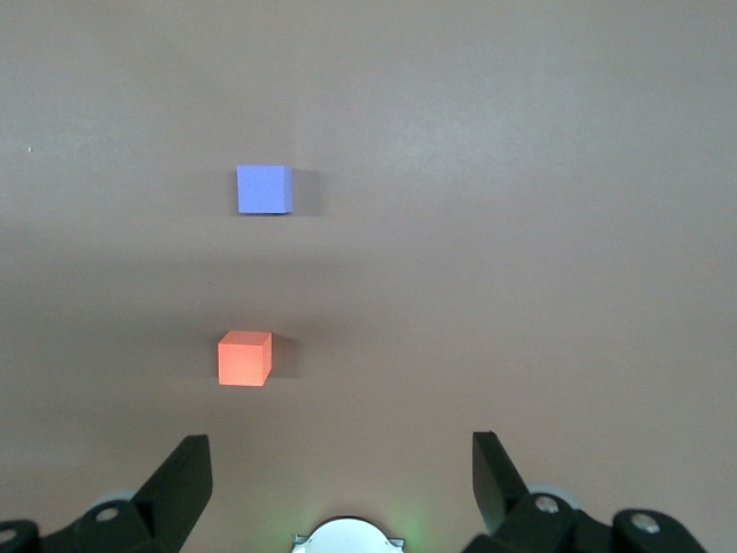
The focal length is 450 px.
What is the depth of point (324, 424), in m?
0.699
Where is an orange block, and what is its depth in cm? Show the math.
Pixel: (244, 351)
Edges: (244, 331), (244, 385)
Span in pixels = 385 - 331 = 54 px
Physical span ~ 7.8 cm
Distance from the camera = focal length * physical span / span in pixels = 450 * 7.8 / 54 = 65.0 cm
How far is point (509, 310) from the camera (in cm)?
65.8
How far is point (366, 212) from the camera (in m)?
0.632
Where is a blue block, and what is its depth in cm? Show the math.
Pixel: (265, 184)
Edges: (264, 166), (264, 213)
Span in pixels = 213 - 166 = 47 px
Physical span ~ 5.9 cm
Distance from the camera = focal length * physical span / span in pixels = 450 * 5.9 / 47 = 56.5 cm
